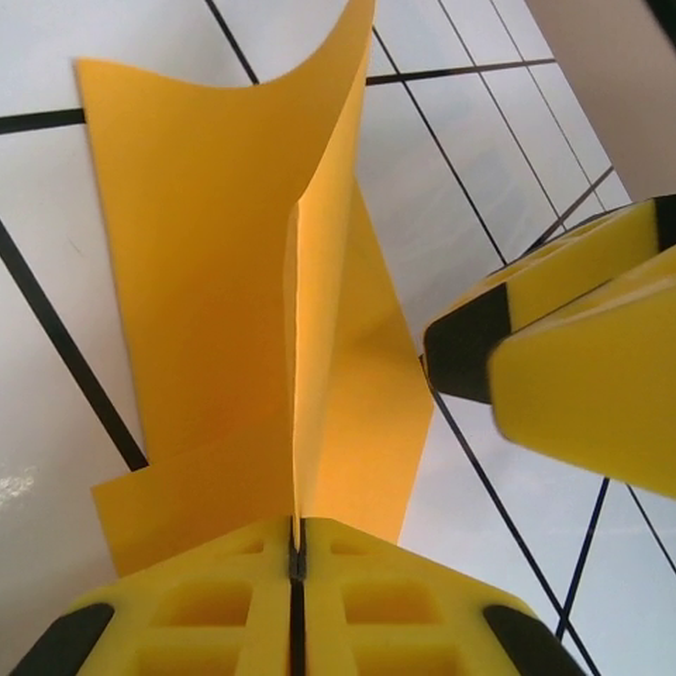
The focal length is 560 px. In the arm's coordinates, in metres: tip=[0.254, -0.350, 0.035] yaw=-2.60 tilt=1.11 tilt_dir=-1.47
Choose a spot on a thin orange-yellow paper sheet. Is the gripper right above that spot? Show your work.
Thin orange-yellow paper sheet: at (244, 331)
Spot straight below the gripper: (211, 557)
Error right in the image: about 0.004 m
Error up in the image: about 0.053 m
Image right, in the arm's axes = (cos(yaw), sin(yaw)) = (cos(-2.60), sin(-2.60)) = (-0.857, -0.516)
Image up, in the arm's axes = (-sin(yaw), cos(yaw)) = (0.516, -0.857)
Move = error right * image right + error up * image up = 0.004 * (-0.857, -0.516) + 0.053 * (0.516, -0.857) = (0.024, -0.047) m
New position = tip + move = (0.254, -0.350) + (0.024, -0.047) = (0.278, -0.397) m
Distance to move = sqrt(0.024^2 + (-0.047)^2) = 0.053 m
Lined up (within 0.02 m)? 0.053 >= 0.02, so no
